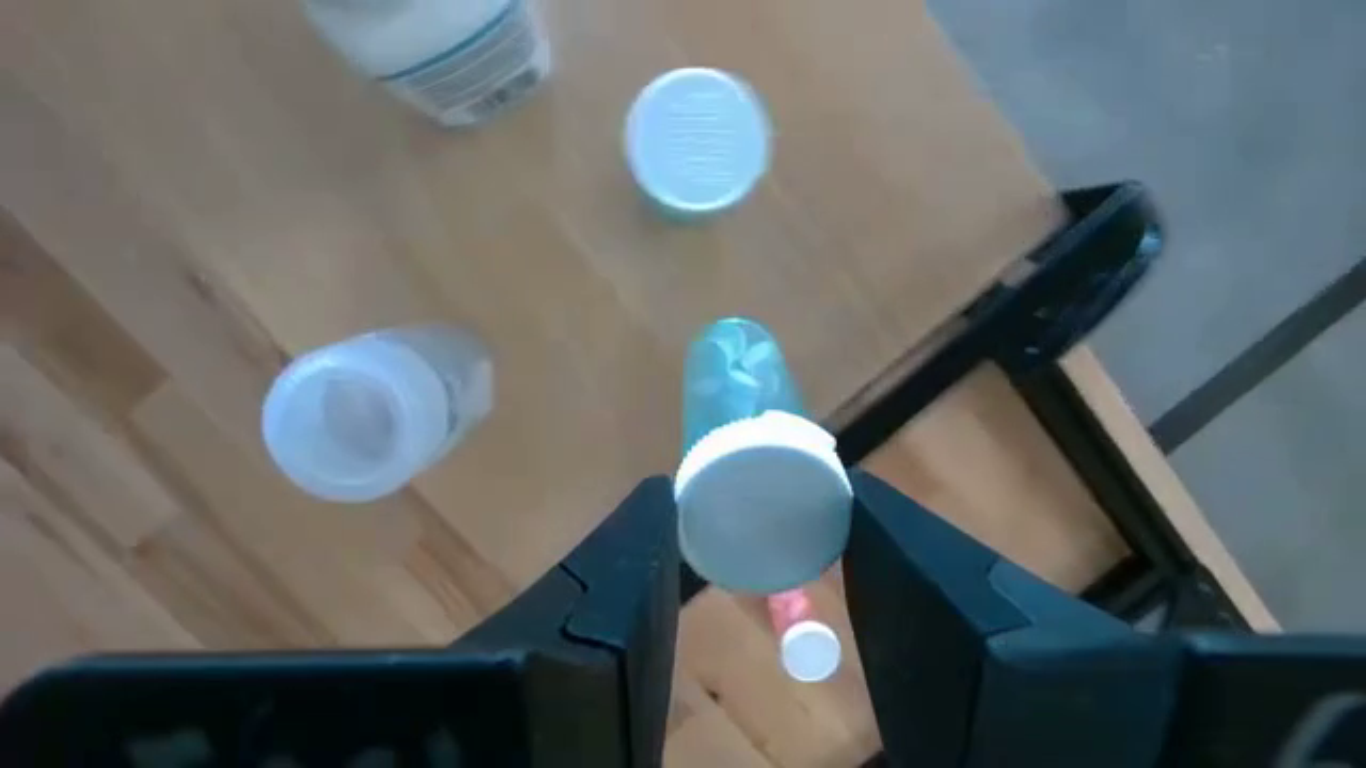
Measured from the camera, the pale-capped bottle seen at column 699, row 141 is 0.130 meters away.
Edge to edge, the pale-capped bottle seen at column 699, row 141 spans 0.028 meters.
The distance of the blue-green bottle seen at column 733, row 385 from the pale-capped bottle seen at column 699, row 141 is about 0.048 meters.
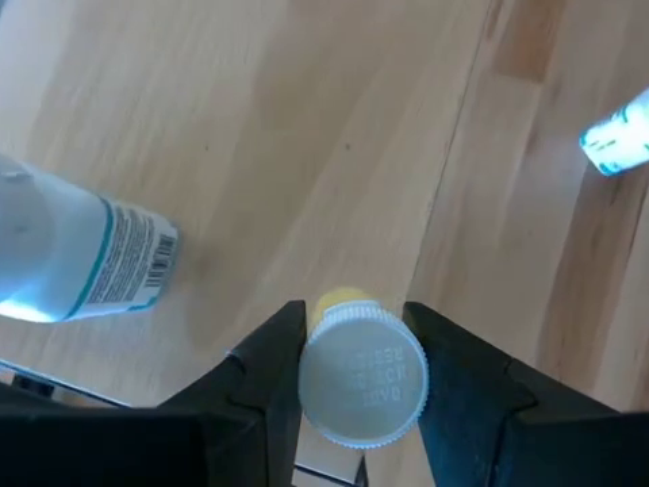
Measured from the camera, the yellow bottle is 0.080 meters away.
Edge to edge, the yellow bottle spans 0.024 meters.
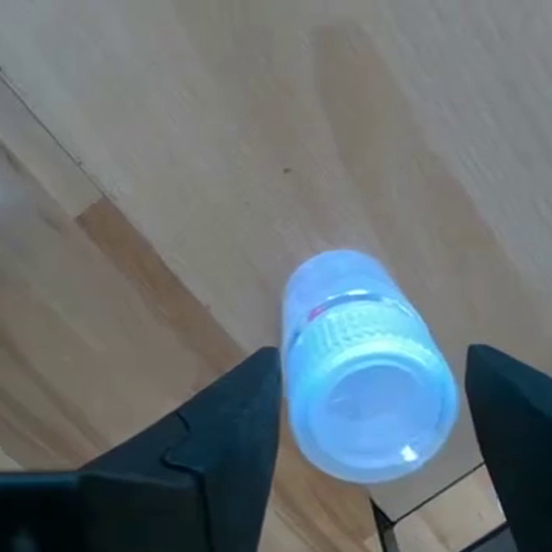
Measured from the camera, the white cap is 0.087 meters away.
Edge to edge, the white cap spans 0.029 meters.
